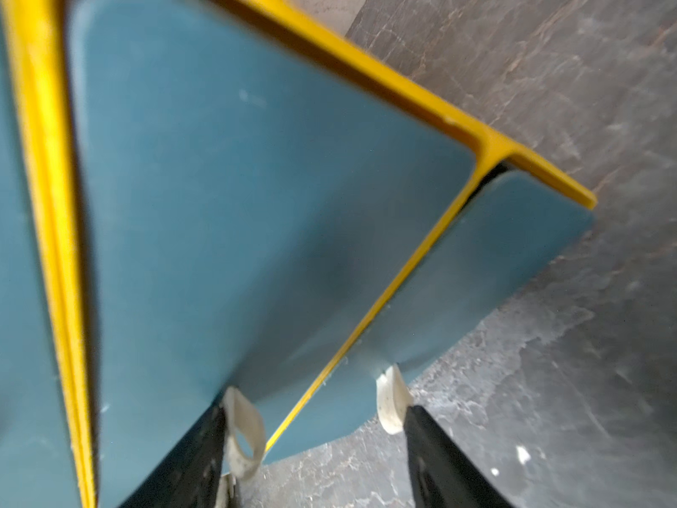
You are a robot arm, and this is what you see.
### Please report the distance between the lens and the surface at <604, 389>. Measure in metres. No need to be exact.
Looks like 0.11 m.

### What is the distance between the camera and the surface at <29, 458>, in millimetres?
Around 73 mm.

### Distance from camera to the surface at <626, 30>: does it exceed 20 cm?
no

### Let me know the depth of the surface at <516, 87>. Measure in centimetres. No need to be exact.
Close to 14 cm.

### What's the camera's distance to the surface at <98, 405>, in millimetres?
It's roughly 70 mm from the lens.

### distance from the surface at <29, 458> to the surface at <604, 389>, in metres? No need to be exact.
About 0.18 m.

